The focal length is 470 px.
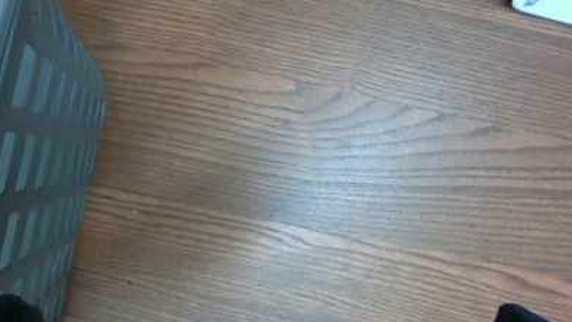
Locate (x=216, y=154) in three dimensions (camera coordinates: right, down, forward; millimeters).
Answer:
(-60, -6, 401)

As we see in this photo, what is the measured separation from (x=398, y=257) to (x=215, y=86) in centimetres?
21.7

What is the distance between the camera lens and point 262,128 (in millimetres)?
405

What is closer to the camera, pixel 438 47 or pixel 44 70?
pixel 44 70

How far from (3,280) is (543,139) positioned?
0.428m

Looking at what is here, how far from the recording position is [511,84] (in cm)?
42.8

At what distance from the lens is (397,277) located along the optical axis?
1.361ft

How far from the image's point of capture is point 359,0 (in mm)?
416

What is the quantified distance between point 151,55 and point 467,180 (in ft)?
0.969

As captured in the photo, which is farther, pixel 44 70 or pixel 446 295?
pixel 446 295

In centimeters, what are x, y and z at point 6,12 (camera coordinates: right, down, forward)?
(-7.1, -3.8, 11.5)

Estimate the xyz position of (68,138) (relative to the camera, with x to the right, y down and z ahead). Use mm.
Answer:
(-129, -13, 272)

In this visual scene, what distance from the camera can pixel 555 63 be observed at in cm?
43.2

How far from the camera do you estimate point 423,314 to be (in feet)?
1.367

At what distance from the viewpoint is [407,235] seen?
16.39 inches

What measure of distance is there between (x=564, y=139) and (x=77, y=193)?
16.26 inches

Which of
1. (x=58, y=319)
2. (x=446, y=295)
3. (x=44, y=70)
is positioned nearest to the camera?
(x=44, y=70)

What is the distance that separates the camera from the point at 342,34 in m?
0.414

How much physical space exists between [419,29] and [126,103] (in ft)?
0.863

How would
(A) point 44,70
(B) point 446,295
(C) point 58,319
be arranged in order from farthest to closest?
(B) point 446,295 → (C) point 58,319 → (A) point 44,70

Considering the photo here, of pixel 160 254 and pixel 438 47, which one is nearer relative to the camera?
pixel 160 254

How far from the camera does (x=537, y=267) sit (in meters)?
0.427

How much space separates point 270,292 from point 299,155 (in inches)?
4.70
